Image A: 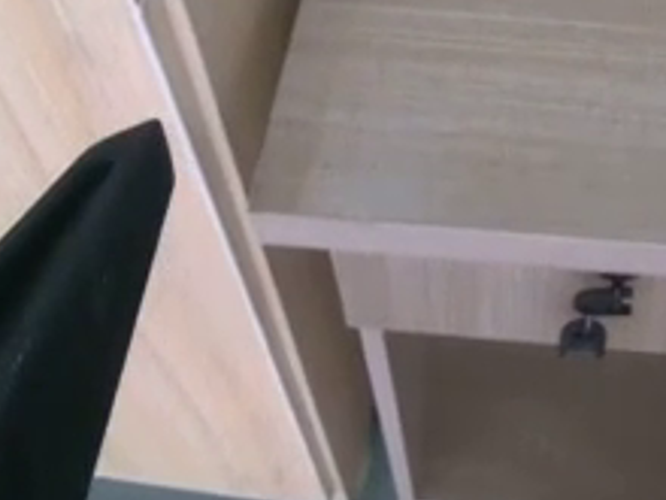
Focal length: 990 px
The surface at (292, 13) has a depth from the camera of 57.8 centimeters.
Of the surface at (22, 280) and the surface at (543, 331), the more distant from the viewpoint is the surface at (543, 331).
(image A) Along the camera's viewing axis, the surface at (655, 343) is 55.4 centimeters out.
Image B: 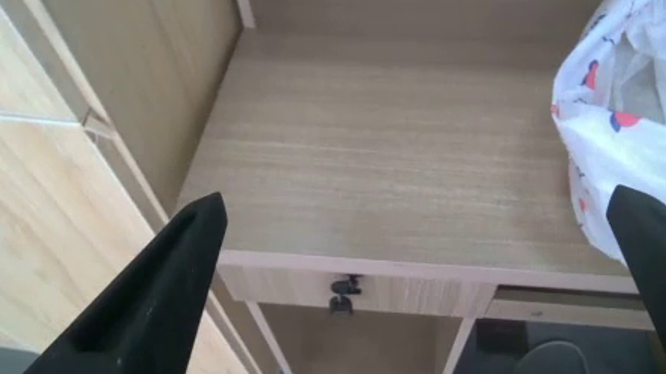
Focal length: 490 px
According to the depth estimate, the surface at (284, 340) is 78.5 centimeters from the camera.
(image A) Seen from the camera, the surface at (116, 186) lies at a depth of 11.6 centimeters.
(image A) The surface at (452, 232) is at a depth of 44.8 centimeters.
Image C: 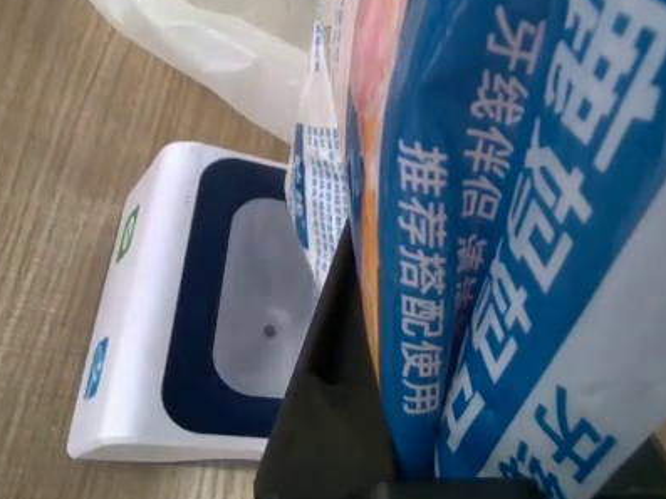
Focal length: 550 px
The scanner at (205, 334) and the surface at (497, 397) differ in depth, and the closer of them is the surface at (497, 397).
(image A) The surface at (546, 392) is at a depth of 101.7 centimeters.
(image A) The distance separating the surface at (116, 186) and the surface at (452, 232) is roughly 34.1 centimeters.
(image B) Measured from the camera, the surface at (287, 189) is 49.2 centimeters away.
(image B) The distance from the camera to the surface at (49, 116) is 40.6 centimeters.
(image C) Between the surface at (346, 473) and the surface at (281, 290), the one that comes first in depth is the surface at (346, 473).
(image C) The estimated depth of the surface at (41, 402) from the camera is 17.6 centimeters.
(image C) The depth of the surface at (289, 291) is 16.2 centimeters.
